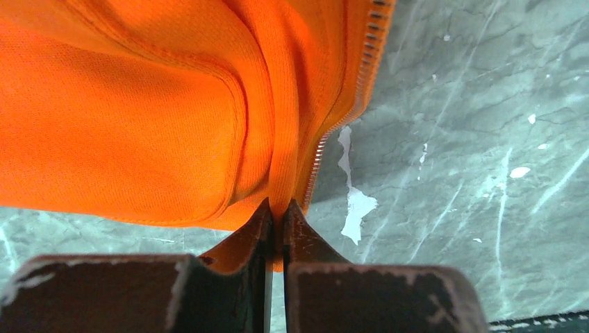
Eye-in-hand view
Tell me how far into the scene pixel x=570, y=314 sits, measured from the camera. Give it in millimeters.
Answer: 214
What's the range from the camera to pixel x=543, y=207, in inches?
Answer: 6
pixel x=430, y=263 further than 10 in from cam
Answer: no
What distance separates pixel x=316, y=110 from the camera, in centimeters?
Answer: 12
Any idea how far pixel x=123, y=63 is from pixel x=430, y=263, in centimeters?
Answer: 20
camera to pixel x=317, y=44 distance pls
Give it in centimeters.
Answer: 11
